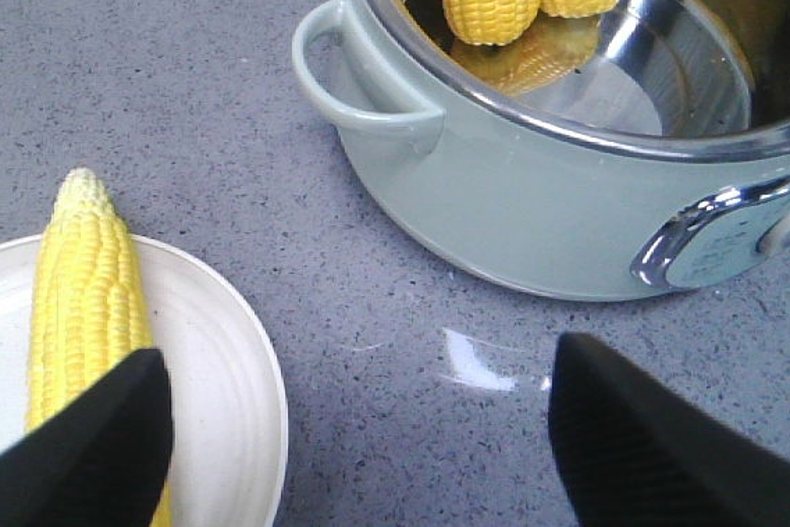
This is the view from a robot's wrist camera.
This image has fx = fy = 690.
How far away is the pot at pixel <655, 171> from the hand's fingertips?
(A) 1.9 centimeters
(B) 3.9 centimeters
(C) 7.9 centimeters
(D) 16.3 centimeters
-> (D) 16.3 centimeters
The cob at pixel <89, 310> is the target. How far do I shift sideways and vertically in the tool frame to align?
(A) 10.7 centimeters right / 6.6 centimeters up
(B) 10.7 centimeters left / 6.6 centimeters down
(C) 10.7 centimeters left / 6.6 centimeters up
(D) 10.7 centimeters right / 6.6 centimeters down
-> (B) 10.7 centimeters left / 6.6 centimeters down
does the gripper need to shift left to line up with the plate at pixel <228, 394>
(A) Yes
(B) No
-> (A) Yes
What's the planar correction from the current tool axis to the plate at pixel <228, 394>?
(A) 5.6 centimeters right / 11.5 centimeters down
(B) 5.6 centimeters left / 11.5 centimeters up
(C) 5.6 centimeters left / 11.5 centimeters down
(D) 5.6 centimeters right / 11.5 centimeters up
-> (C) 5.6 centimeters left / 11.5 centimeters down
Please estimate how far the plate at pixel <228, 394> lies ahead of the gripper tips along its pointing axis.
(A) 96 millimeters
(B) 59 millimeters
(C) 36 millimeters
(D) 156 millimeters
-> (D) 156 millimeters
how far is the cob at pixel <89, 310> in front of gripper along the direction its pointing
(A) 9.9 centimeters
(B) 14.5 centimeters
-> (B) 14.5 centimeters
